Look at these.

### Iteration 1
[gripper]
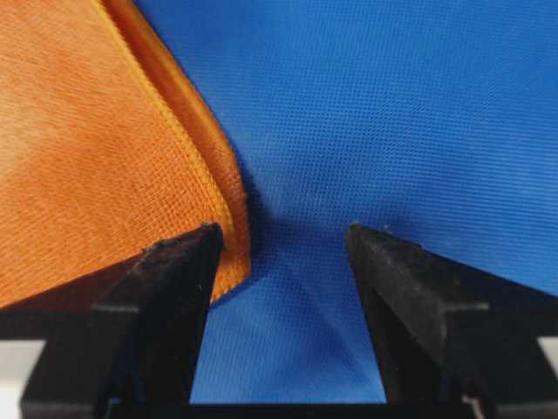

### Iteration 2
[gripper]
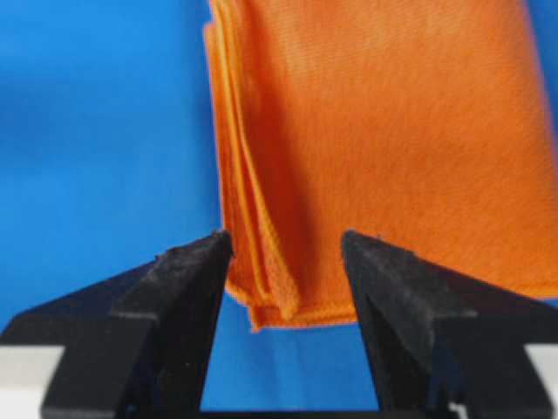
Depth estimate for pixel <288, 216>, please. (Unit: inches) 10.1 inches.
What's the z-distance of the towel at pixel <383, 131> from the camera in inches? 10.0 inches.
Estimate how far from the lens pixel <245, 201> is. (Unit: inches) 10.2 inches.
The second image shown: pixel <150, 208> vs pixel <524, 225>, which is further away Pixel <150, 208>.
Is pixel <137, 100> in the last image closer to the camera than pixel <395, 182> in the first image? No.
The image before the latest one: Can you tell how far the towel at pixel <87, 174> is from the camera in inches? 7.5 inches.
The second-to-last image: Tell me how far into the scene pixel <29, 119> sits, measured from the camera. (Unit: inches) 7.7 inches.
